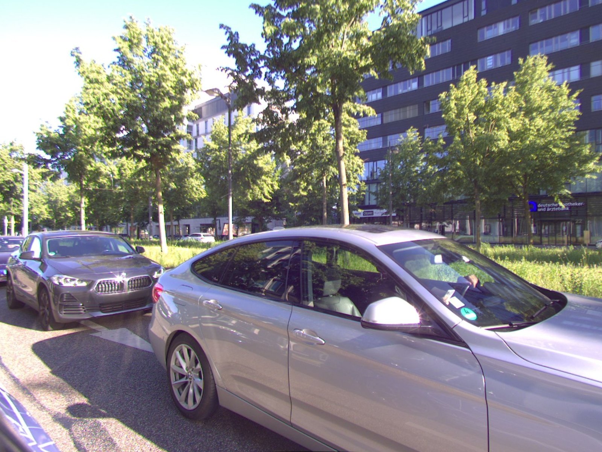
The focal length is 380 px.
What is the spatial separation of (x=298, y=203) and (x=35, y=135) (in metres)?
21.3

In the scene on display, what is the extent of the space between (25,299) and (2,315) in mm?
779

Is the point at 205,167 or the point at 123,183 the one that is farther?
the point at 123,183

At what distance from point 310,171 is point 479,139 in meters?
11.2

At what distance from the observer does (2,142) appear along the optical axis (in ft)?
122

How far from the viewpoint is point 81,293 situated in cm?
568

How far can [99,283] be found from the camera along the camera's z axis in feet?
18.5

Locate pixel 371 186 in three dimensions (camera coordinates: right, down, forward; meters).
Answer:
(9.83, -5.35, 52.11)

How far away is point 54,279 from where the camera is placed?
5.72m

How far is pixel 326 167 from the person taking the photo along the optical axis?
23.7 meters

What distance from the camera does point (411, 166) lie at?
32.5 meters

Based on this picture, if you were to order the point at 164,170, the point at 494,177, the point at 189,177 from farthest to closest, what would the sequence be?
the point at 189,177
the point at 494,177
the point at 164,170

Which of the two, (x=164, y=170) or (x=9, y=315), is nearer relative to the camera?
(x=9, y=315)

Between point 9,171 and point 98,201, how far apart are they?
1754 centimetres

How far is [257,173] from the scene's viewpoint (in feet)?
99.4

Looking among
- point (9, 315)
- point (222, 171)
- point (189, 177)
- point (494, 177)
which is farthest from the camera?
point (189, 177)

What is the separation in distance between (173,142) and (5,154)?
3094cm

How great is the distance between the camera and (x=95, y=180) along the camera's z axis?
22.4m

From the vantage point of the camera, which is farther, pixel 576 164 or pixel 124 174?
pixel 124 174

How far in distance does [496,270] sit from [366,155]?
166 ft

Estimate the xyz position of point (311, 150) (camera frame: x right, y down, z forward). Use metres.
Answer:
(0.75, -5.27, 27.05)

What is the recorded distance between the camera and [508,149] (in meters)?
17.6

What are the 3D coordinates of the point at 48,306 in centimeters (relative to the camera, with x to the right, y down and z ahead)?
(-379, 117, 578)
